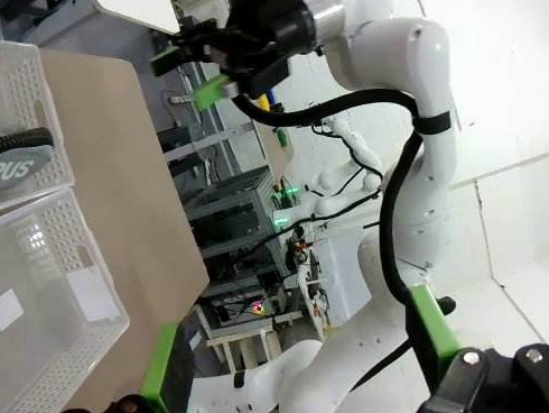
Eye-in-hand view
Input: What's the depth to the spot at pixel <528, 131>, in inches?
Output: Close to 143.4 in.
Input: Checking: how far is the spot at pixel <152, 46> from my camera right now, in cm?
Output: 325.7 cm.
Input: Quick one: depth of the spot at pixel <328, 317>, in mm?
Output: Close to 2671 mm.
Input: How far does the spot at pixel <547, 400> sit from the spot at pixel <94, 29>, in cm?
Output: I'd say 288.8 cm.
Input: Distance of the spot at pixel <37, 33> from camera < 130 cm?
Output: Nope.
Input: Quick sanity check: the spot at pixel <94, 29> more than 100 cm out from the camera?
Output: Yep.
